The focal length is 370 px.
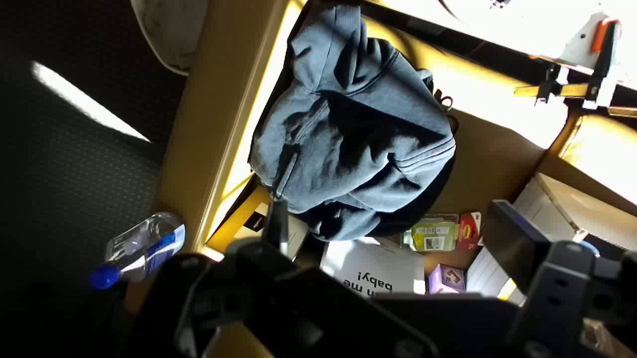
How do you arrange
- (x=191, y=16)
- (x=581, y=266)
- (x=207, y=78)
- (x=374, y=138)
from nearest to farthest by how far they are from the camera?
(x=581, y=266) → (x=207, y=78) → (x=374, y=138) → (x=191, y=16)

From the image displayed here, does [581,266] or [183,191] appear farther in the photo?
[183,191]

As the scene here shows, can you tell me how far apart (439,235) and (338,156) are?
0.348 meters

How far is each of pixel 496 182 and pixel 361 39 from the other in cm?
42.6

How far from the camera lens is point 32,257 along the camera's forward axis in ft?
5.002

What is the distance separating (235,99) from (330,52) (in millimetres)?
216

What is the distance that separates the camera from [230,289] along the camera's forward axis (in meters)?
0.112

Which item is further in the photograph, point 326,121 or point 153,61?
point 153,61

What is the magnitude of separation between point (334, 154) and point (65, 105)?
120.9 cm

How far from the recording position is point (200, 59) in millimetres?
547

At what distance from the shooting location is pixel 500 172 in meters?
0.789

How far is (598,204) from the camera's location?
2.401ft

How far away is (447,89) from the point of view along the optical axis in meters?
0.750

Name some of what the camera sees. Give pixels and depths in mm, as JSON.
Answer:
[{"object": "purple carton", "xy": [447, 279], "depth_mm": 869}]

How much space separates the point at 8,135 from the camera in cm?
140.4

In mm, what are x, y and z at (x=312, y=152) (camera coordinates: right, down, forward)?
(-16, -49, 657)

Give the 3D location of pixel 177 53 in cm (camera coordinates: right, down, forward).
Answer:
(-37.3, -32.8, 95.1)

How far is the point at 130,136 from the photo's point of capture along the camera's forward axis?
134.2 cm
